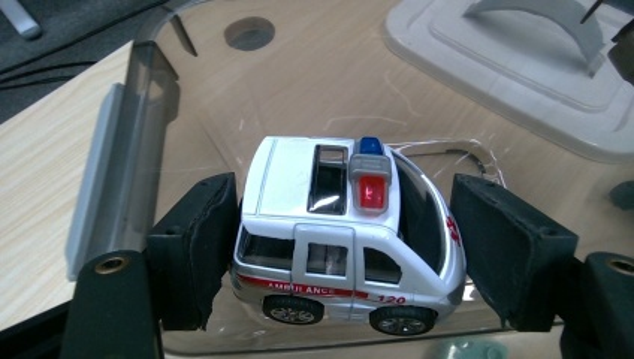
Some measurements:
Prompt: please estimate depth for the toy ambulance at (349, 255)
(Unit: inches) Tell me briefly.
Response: Seen from the camera, the toy ambulance at (349, 255) lies at a depth of 3.1 in.

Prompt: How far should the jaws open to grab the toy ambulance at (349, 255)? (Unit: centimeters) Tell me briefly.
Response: The toy ambulance at (349, 255) measures 5.8 cm across.

